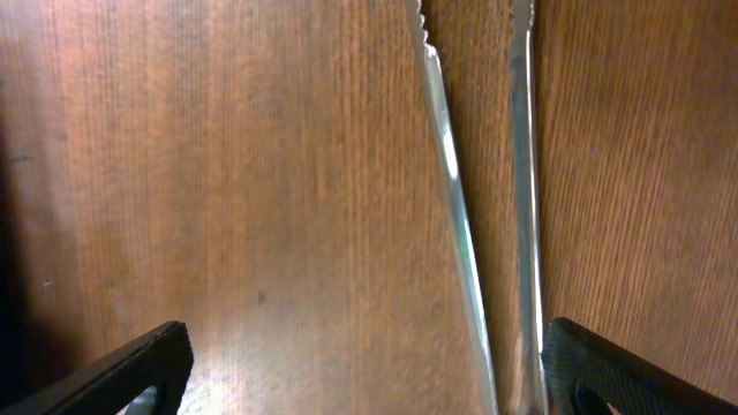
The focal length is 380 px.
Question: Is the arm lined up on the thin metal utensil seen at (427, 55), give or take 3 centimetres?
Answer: no

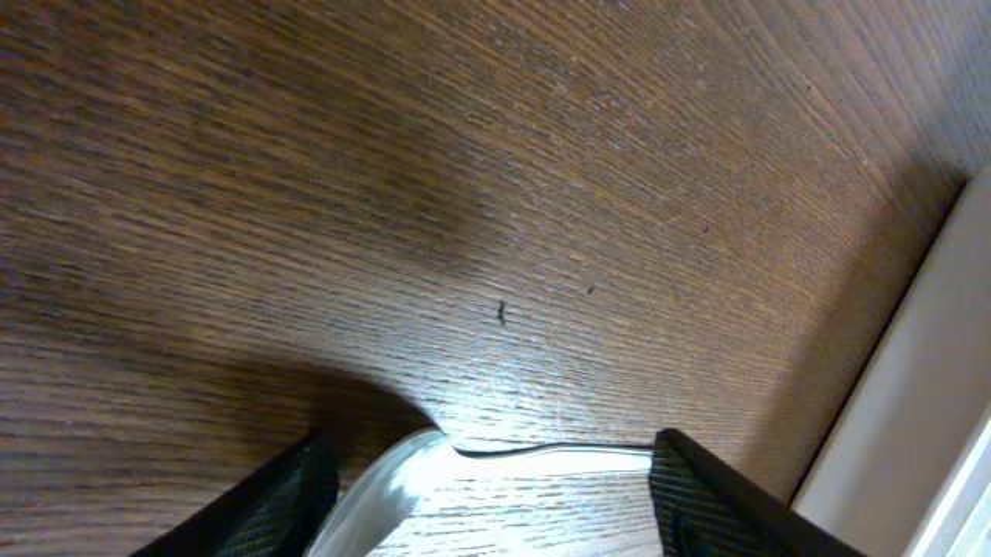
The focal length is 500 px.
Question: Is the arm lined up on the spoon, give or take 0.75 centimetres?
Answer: no

